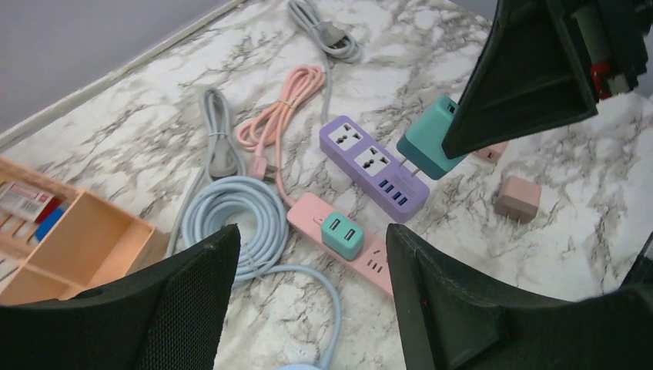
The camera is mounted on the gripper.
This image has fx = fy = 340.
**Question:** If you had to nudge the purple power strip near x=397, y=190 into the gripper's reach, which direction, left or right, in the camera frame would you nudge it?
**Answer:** left

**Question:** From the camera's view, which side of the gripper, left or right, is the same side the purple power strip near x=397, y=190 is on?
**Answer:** right

